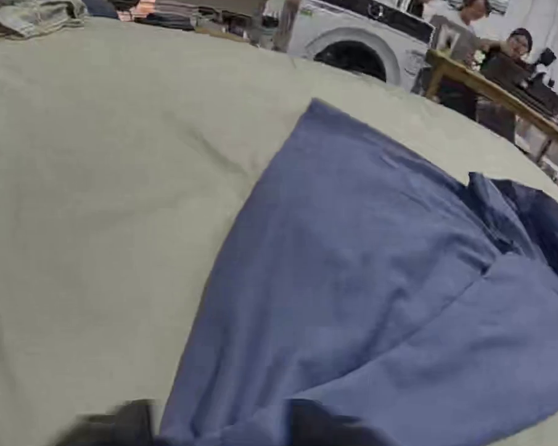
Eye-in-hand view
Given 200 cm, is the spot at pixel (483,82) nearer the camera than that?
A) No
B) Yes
B)
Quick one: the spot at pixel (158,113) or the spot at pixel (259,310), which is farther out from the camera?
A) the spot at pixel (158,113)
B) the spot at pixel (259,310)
A)
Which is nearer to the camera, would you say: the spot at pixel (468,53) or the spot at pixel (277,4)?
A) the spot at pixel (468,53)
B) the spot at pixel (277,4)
B)
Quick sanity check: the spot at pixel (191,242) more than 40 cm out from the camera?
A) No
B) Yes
A)
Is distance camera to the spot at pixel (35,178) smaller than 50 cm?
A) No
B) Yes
B)
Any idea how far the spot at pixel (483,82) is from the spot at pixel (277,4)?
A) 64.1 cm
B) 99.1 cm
B)
